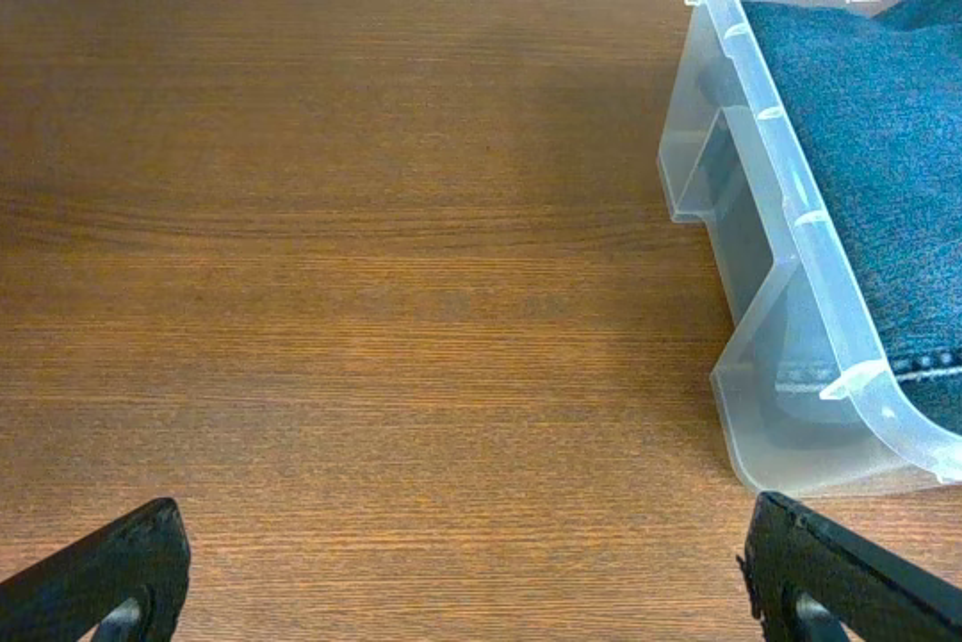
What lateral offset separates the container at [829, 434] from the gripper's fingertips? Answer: 13.0 centimeters right.
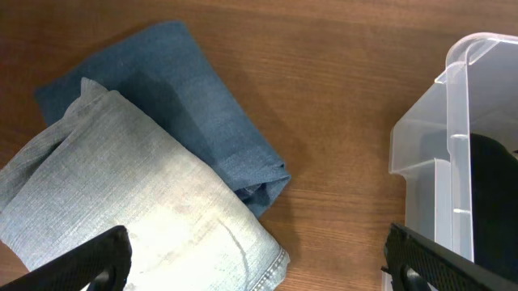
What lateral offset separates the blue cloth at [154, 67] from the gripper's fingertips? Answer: 11.6 centimeters left.
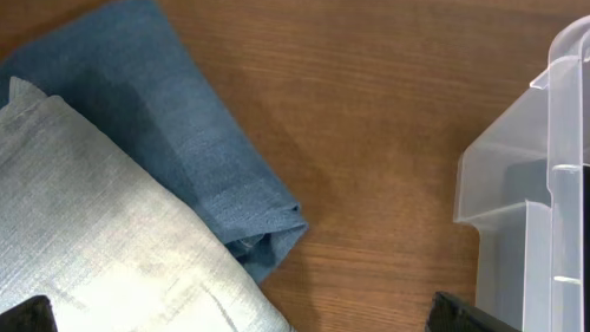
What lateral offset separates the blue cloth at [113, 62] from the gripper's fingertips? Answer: 10.0 centimeters left.
